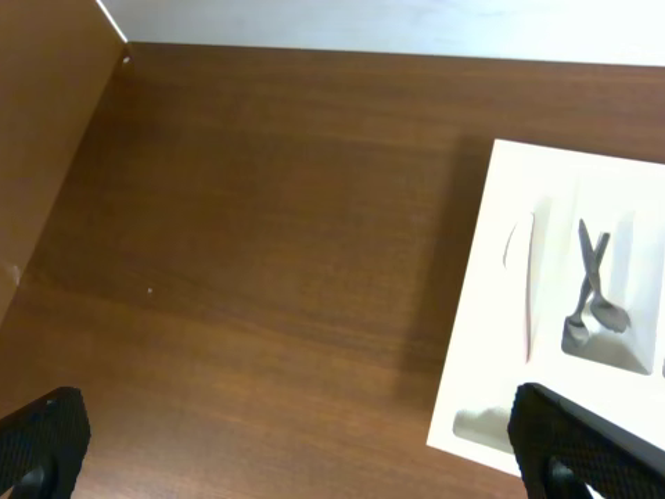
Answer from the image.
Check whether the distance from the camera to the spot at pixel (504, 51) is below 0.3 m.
no
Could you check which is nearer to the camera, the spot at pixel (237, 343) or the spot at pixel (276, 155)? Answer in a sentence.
Between the spot at pixel (237, 343) and the spot at pixel (276, 155), the lens is nearest to the spot at pixel (237, 343).
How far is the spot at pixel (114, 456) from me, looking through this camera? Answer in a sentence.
In camera coordinates, the spot at pixel (114, 456) has a depth of 0.500 m.
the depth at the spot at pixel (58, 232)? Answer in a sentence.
The distance between the lens and the spot at pixel (58, 232) is 0.622 m.
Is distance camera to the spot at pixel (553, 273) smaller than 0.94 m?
yes
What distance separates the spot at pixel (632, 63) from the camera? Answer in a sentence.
The photo places the spot at pixel (632, 63) at a depth of 0.581 m.
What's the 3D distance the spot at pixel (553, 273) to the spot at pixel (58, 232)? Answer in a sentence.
The real-world distance between the spot at pixel (553, 273) and the spot at pixel (58, 232) is approximately 0.646 m.
